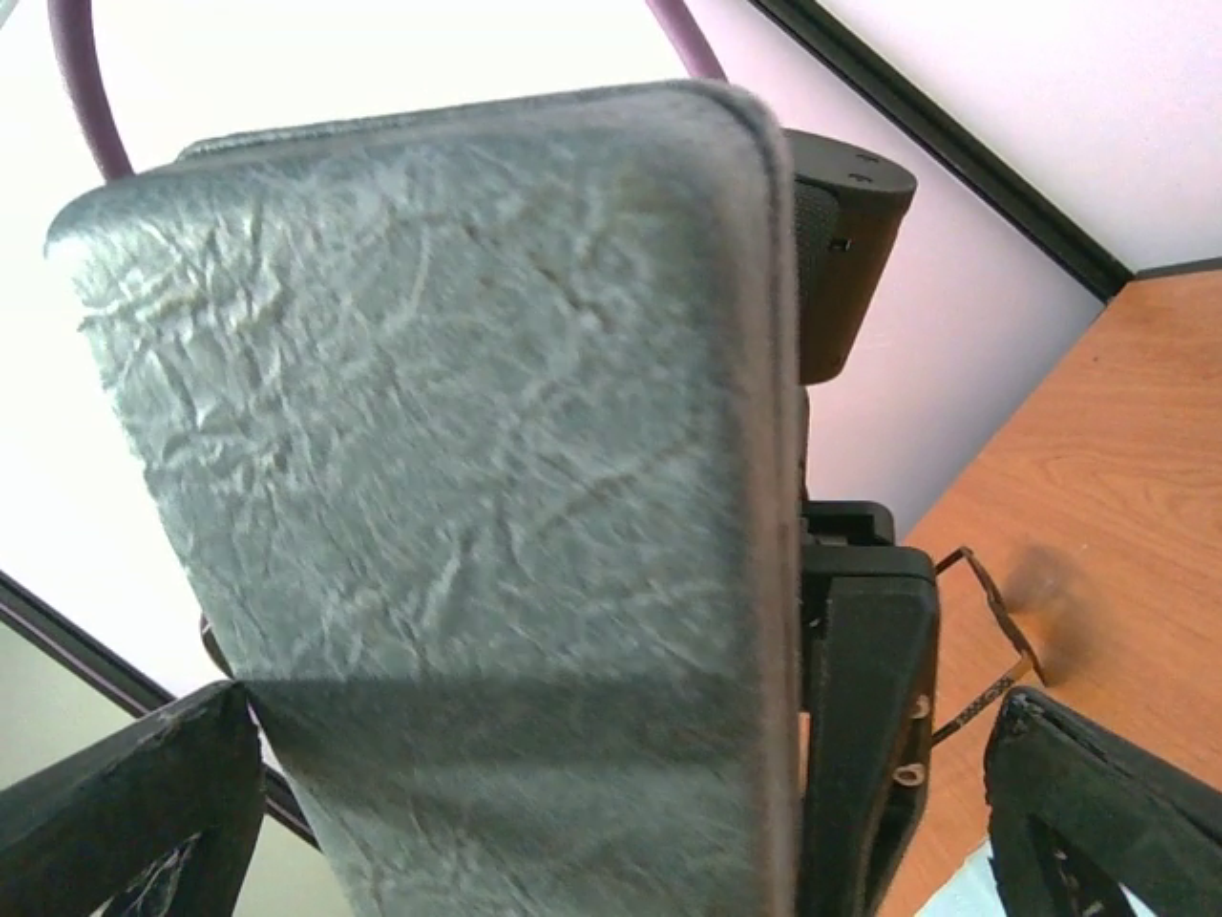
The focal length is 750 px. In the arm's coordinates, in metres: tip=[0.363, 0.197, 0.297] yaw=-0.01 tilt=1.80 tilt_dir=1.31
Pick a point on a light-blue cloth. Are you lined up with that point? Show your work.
Light-blue cloth: at (965, 889)
Going straight down, the gripper lands at: (837, 890)
Offset right in the image: about -0.060 m, ignoring height (the point only appears right of the landing spot because of the viewpoint)
Offset up in the image: about 0.278 m
Image right, in the arm's axes = (cos(yaw), sin(yaw)) = (cos(-0.01), sin(-0.01)) = (1.000, -0.010)
Image up, in the arm's axes = (-sin(yaw), cos(yaw)) = (0.010, 1.000)
Move = offset right * image right + offset up * image up = -0.060 * (1.000, -0.010) + 0.278 * (0.010, 1.000) = (-0.057, 0.279) m
New position = tip + move = (0.363, 0.197) + (-0.057, 0.279) = (0.306, 0.476) m
Length of the move = sqrt((-0.057)^2 + 0.279^2) = 0.285 m
Lined up (within 0.02 m)? 0.285 >= 0.02, so no
